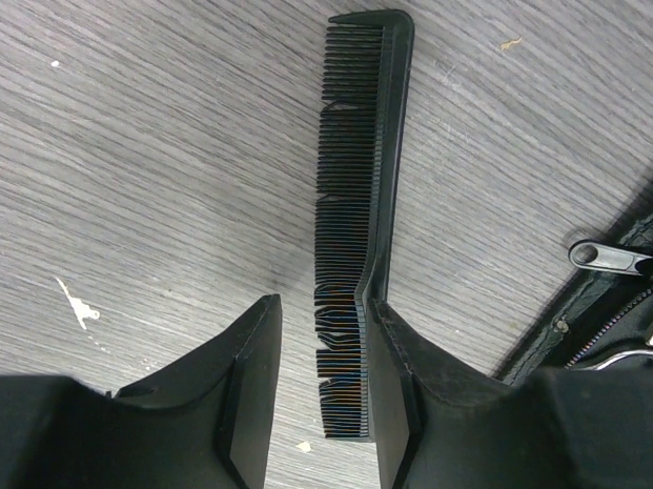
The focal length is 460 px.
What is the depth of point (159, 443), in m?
0.05
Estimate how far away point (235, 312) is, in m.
0.16
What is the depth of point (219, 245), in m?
0.14
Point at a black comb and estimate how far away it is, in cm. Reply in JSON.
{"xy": [367, 36], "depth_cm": 10.9}
